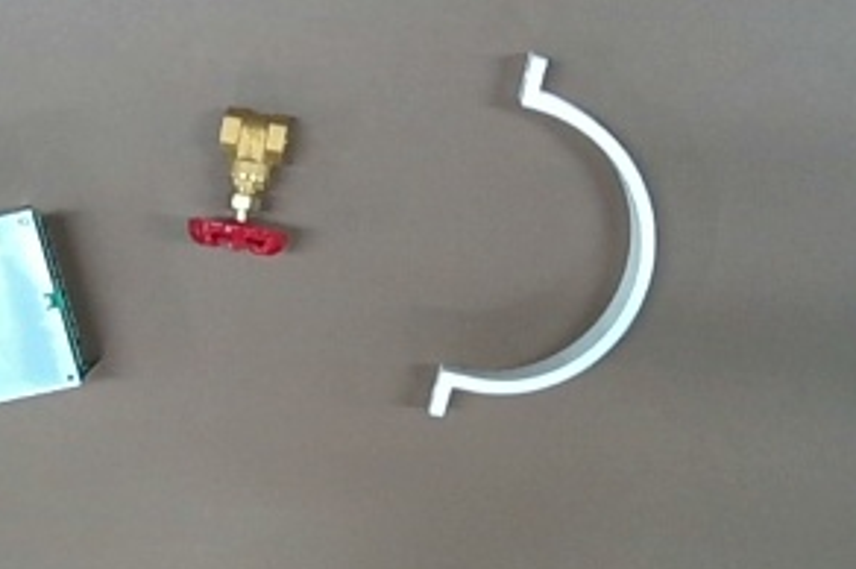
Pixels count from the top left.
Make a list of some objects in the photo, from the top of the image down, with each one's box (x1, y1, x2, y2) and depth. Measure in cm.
1. white curved handle: [428, 53, 657, 416], 59.3 cm
2. brass valve: [220, 109, 293, 223], 59.0 cm

